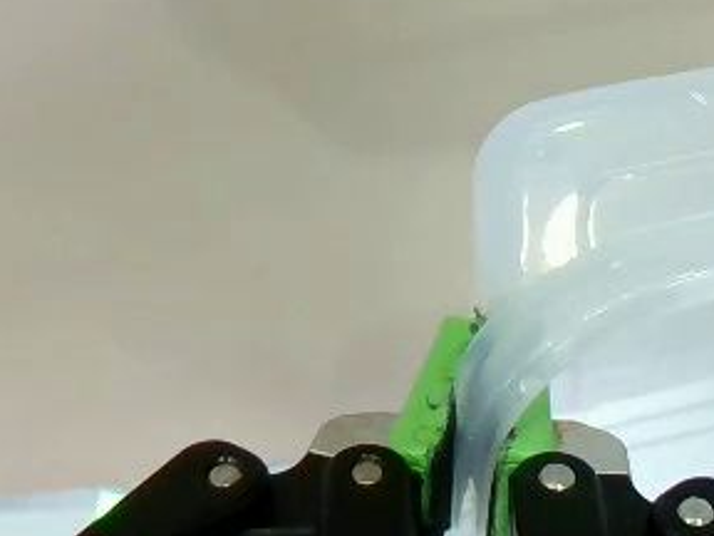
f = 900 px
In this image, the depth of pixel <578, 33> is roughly 32.9 centimetres.
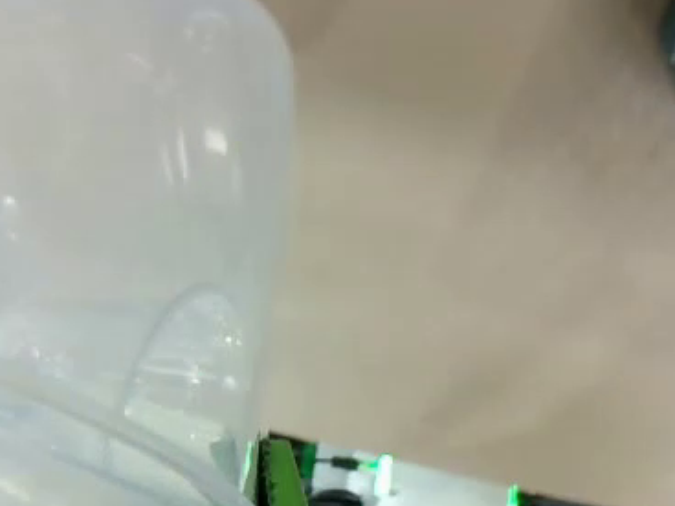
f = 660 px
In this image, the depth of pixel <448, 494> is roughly 56.9 centimetres.
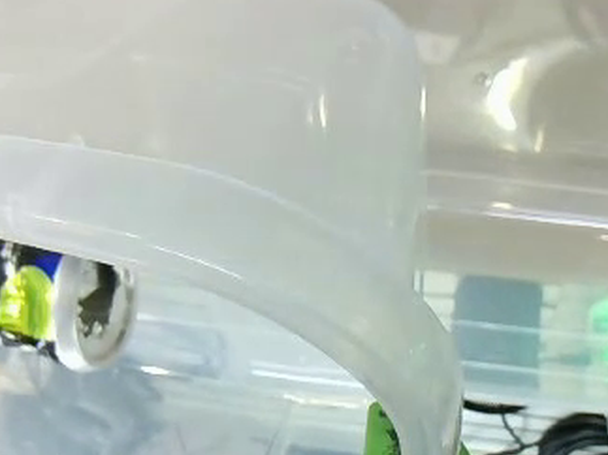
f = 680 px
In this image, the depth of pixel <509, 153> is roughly 32.1 centimetres.
